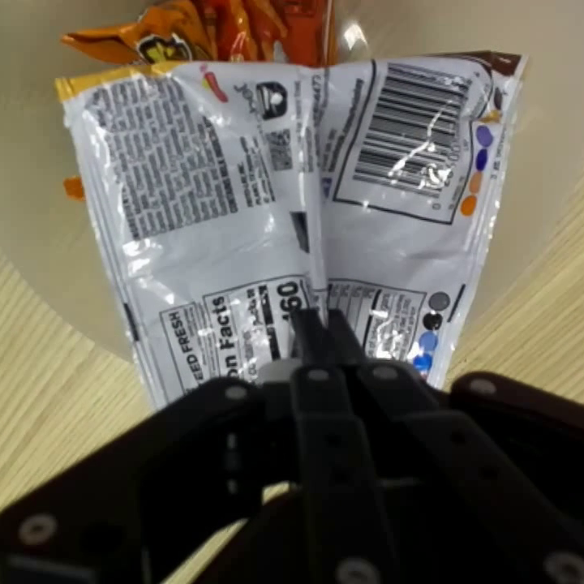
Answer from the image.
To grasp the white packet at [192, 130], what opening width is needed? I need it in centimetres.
6.3 centimeters.
